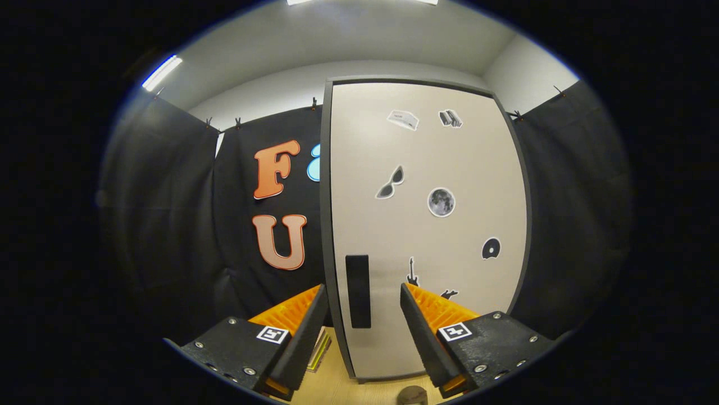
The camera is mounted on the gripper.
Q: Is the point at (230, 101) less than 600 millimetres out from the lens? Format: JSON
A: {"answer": false}
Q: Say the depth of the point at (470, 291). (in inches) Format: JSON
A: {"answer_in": 9.2}
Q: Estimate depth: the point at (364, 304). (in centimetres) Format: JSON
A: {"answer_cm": 23.8}
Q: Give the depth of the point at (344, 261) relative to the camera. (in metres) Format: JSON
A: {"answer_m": 0.242}
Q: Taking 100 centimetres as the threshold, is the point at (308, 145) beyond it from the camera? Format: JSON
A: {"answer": false}
